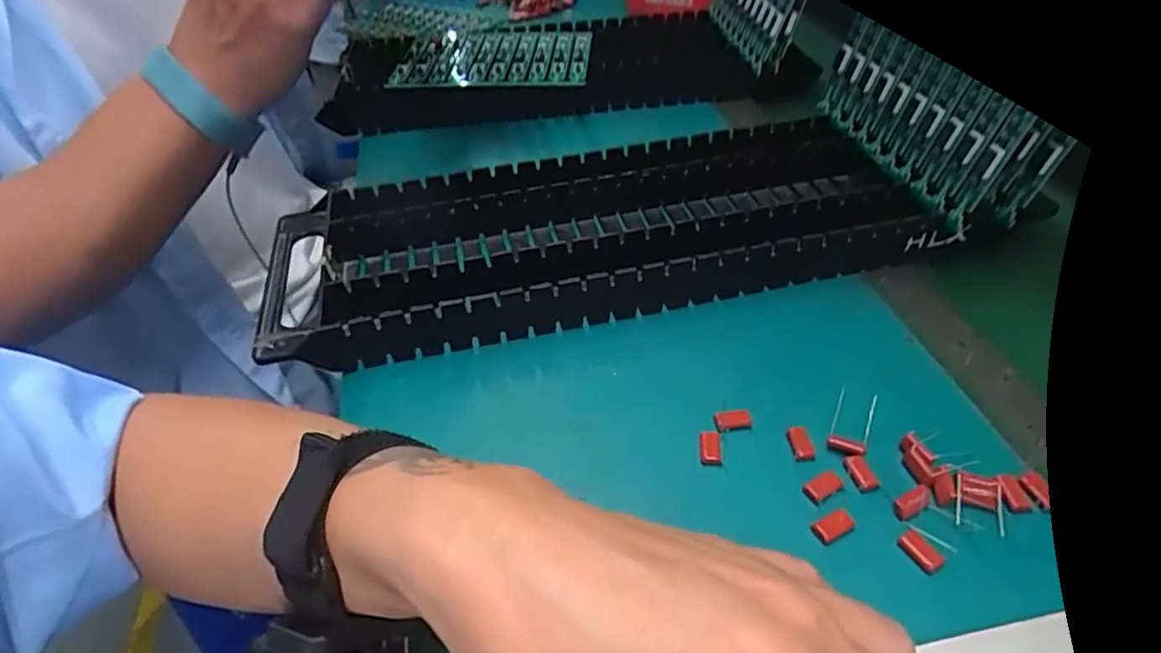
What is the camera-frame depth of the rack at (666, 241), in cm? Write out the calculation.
Opposite edges: (256, 333), (987, 211)
True size across the view ~ 47.0 cm
Size in pixels = sqrt((987 - 256)**2 + (333 - 211)**2) = 741 px
Focal length ~ 650 px
Distance = focal length * true size / size in pixels = 650 * 47.0 / 741 = 41.2 cm
